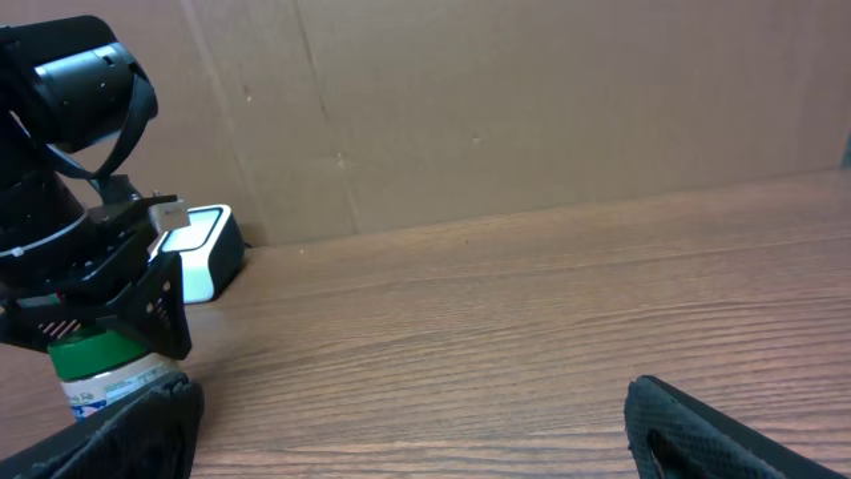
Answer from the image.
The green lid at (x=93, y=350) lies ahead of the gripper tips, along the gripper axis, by 145 mm.
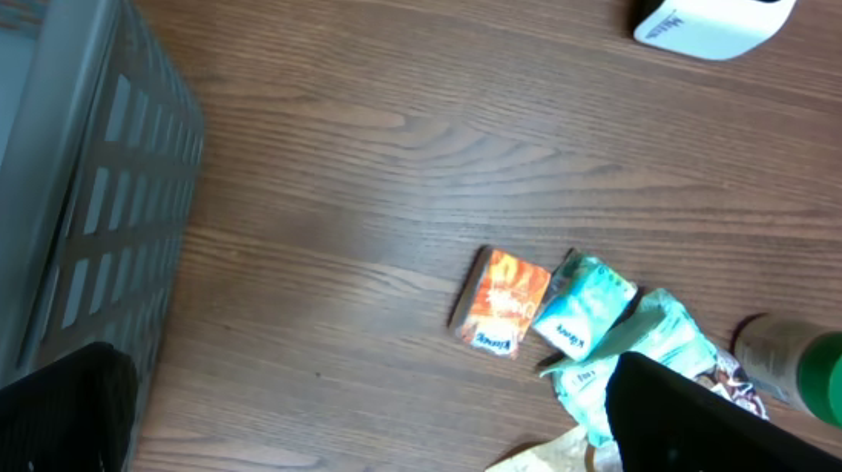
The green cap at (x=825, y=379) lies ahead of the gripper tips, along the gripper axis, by 176 mm.
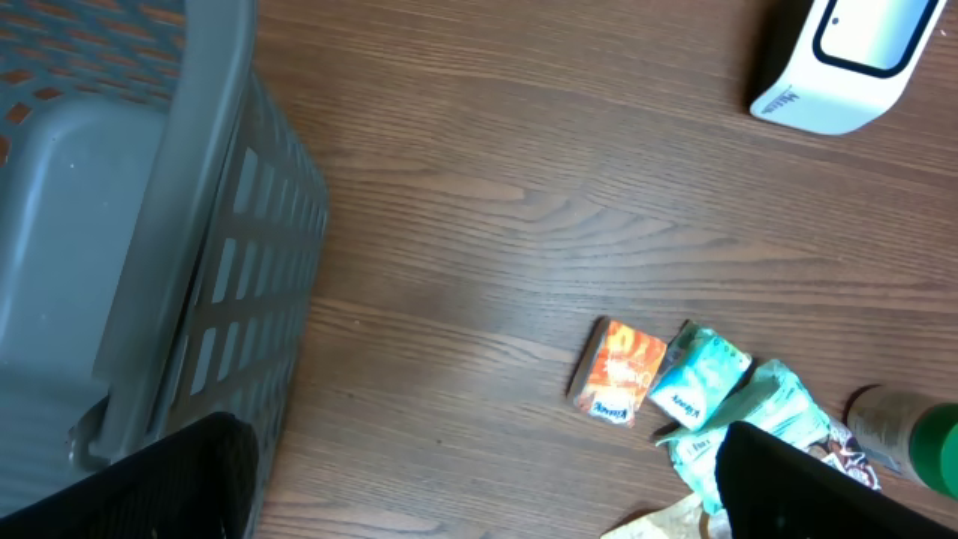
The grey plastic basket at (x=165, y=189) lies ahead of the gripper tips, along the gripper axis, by 41 mm.
